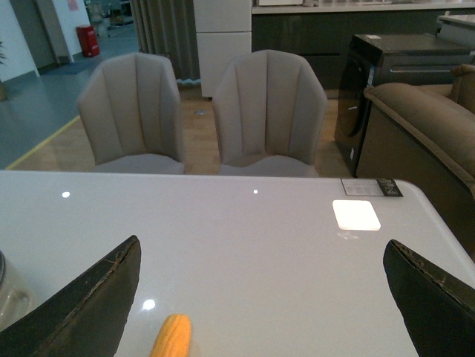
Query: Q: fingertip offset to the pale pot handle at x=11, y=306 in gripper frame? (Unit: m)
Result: 0.290 meters to the left, then 0.246 meters down, then 0.162 meters forward
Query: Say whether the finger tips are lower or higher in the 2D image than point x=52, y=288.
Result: higher
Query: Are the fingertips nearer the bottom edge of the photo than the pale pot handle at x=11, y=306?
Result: no
